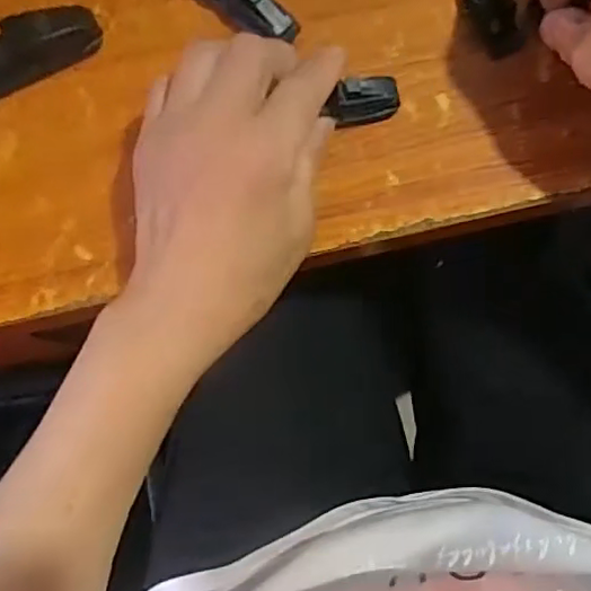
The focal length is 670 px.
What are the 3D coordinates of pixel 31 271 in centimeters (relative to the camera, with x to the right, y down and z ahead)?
(-12.8, -1.1, 34.8)

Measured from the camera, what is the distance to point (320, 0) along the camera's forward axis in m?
0.364

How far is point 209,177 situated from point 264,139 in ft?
0.096

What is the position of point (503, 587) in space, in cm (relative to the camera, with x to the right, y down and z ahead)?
(8.8, 12.4, 26.9)

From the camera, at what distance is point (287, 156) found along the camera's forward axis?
29.5 centimetres

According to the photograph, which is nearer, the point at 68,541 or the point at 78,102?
the point at 68,541

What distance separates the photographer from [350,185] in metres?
0.345

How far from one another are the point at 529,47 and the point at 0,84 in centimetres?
26.8

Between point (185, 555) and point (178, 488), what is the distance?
1.68 inches

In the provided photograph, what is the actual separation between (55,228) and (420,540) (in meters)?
0.248

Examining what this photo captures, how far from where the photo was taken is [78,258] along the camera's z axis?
1.135 feet

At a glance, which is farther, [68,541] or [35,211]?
[35,211]

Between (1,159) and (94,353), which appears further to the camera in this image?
(1,159)

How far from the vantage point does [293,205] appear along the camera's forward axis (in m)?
0.301

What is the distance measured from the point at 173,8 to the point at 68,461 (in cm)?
23.5

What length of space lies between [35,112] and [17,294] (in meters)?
0.094

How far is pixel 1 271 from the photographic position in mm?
349

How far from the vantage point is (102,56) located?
0.366 meters

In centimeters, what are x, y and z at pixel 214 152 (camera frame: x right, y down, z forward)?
(-3.2, -5.8, 28.9)

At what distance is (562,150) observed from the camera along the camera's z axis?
1.114 feet

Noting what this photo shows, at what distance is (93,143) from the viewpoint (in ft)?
1.174
